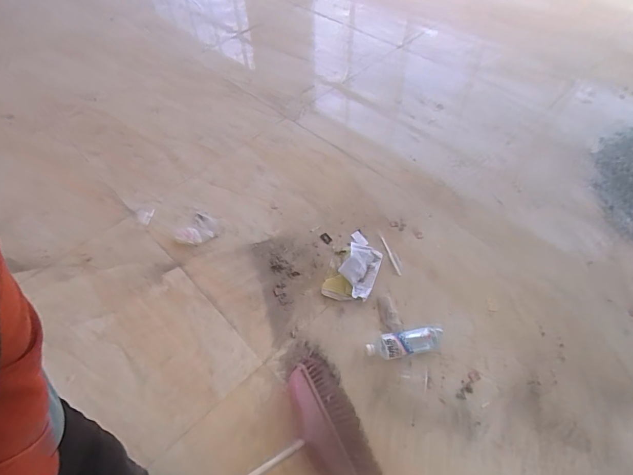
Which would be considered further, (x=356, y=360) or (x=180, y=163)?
(x=180, y=163)

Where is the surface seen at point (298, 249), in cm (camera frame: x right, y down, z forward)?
(-6.5, 3.8, 129.1)

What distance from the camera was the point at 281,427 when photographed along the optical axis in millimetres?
989

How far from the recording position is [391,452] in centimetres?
94.9

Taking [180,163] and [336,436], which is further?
[180,163]

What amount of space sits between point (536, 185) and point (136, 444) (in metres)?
1.512

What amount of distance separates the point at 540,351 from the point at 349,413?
1.789 feet

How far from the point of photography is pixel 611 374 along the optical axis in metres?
1.057

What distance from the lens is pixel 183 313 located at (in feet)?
3.767

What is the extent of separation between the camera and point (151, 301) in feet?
3.889

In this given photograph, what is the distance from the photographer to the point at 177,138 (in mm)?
1635

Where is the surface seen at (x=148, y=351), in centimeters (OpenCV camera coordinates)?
(-49.6, 33.6, 109.9)

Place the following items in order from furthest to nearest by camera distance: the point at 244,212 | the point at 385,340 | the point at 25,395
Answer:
the point at 244,212, the point at 385,340, the point at 25,395

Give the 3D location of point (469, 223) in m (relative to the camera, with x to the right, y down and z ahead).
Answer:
(0.496, -0.045, 1.309)

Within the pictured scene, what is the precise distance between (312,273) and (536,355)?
653mm

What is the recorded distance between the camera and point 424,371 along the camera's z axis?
1031mm

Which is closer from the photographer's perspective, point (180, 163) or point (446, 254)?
point (446, 254)

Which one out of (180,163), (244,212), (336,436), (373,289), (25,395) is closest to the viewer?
(25,395)

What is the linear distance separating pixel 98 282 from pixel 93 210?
354 mm

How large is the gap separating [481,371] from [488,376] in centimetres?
2.1

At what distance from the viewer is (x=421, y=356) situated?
42.03 inches

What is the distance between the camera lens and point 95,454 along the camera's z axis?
0.666 metres

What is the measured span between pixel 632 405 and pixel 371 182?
94.5 cm
